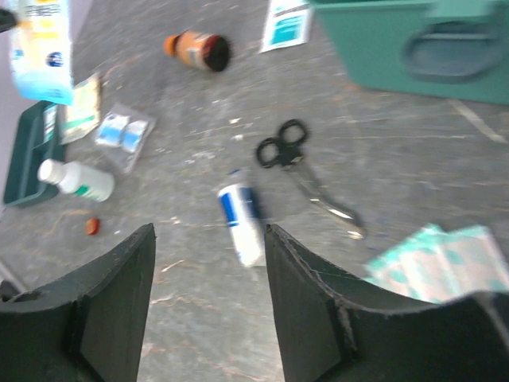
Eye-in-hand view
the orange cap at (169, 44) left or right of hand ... Left.
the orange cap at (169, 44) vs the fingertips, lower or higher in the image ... Higher.
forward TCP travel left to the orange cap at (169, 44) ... 383 millimetres.
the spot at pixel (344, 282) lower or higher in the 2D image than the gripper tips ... Lower.
